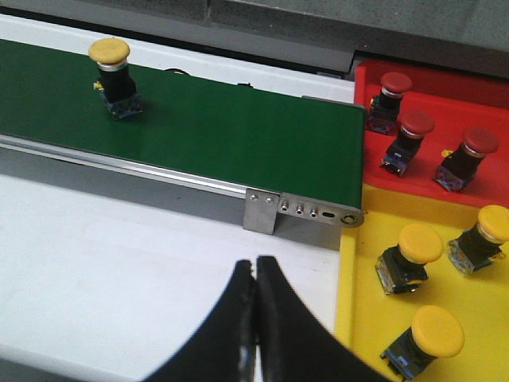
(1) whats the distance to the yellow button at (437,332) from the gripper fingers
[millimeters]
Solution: 230 millimeters
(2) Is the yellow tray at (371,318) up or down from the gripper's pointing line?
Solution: down
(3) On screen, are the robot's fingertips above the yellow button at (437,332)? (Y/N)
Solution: Y
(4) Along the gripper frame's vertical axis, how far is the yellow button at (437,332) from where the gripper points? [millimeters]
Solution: 133 millimeters down
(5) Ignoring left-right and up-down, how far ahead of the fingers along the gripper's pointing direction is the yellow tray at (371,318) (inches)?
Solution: 8.0 inches
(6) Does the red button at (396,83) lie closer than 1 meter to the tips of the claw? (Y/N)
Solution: Y
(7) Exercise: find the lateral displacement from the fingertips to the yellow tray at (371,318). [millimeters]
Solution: 107 millimeters right
